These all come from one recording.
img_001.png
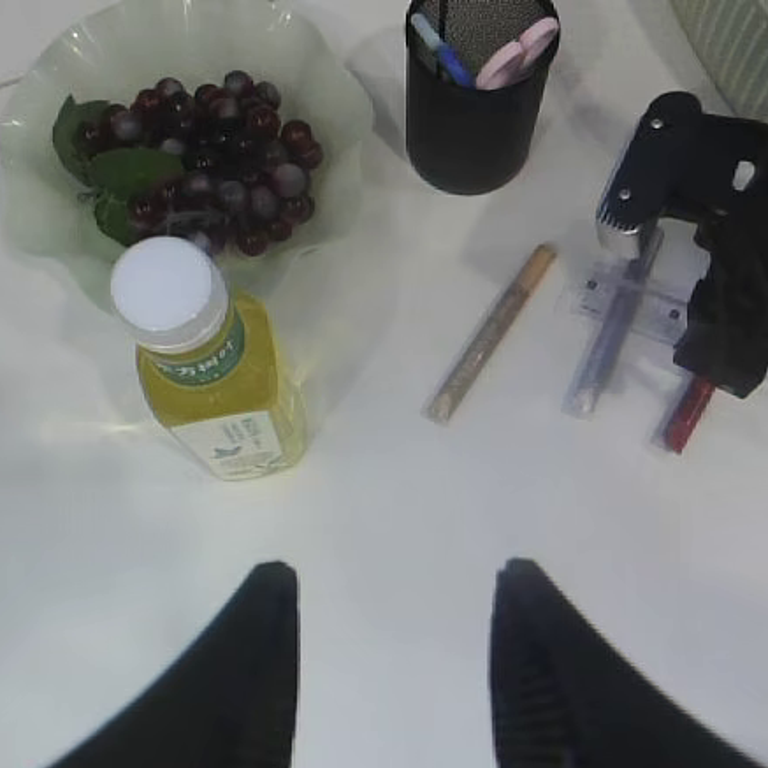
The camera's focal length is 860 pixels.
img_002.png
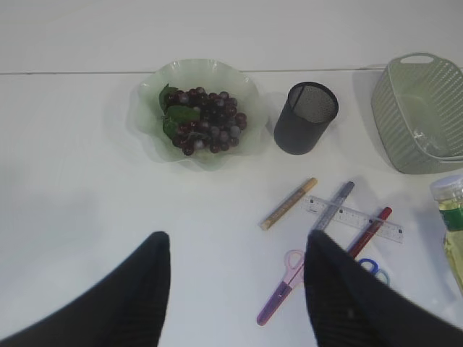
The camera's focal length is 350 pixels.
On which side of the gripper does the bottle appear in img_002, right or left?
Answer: right
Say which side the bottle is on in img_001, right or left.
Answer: left
